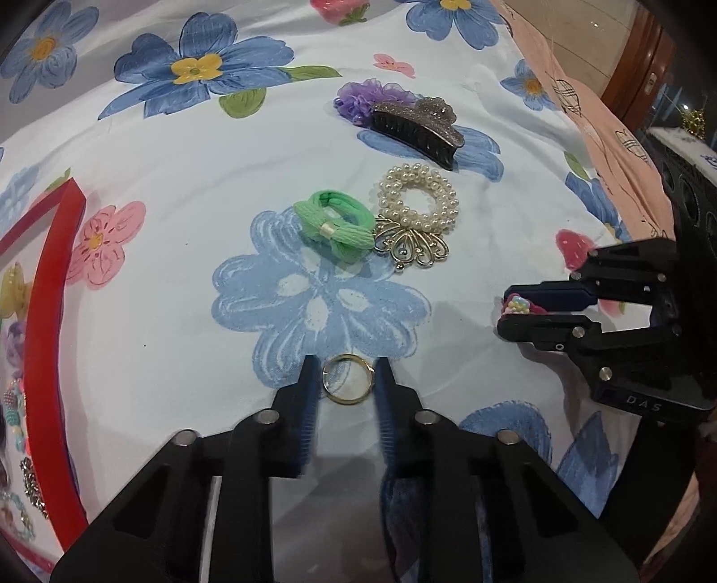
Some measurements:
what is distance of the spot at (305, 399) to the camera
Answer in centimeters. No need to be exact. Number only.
9
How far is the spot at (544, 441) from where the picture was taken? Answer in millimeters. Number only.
95
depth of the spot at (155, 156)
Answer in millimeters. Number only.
171
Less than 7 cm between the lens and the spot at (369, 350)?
No.
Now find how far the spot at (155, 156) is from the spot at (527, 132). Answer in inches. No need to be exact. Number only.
21
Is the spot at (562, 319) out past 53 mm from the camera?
Yes.
